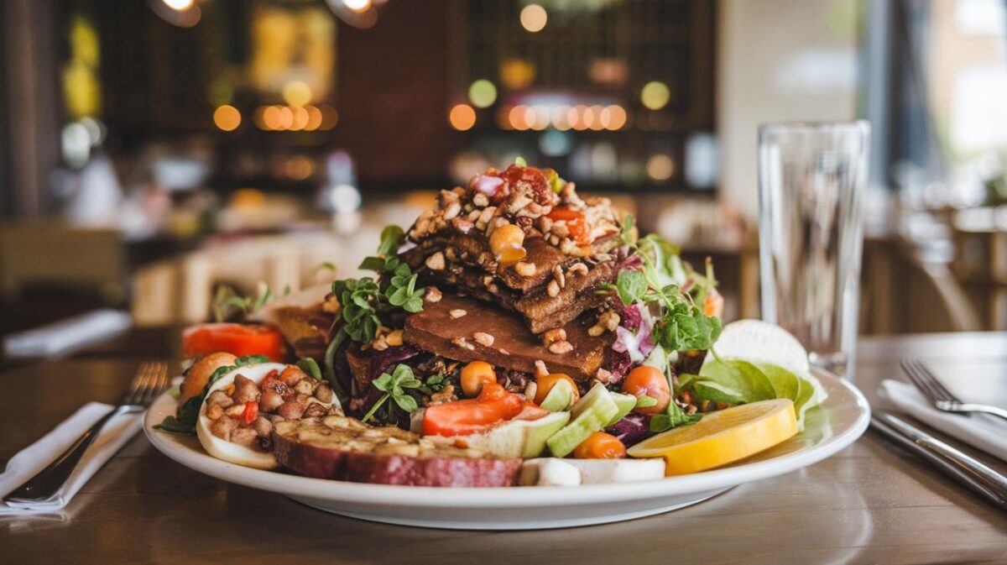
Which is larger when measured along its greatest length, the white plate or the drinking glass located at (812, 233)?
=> The white plate
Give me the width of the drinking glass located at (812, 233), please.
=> 5.5 cm
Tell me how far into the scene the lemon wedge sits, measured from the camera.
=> 53.1 cm
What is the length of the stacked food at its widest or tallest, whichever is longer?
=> 25.5 cm
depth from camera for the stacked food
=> 57.7 cm
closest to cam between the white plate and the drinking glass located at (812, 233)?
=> The white plate
